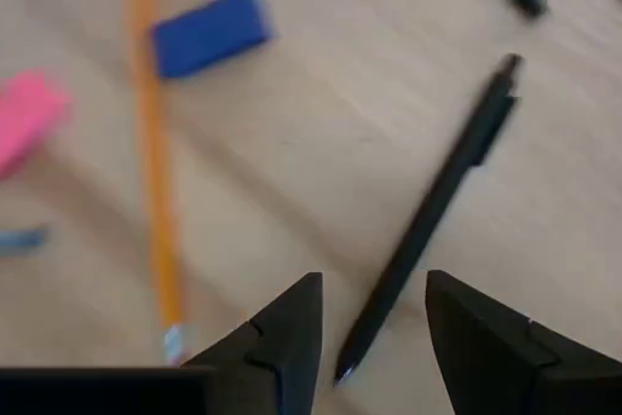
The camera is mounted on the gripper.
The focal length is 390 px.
Should a stitched panorama frame go on the left or right edge to reveal more space on the side of the gripper opposite the pink eraser seen at [10, 124]? right
If someone said the camera shows the blue eraser seen at [208, 34] on the gripper's right, would you agree or disagree? disagree
Measuring horizontal pixel position from the image's left edge, is the pink eraser seen at [10, 124] farther from that edge than the blue eraser seen at [208, 34]? no
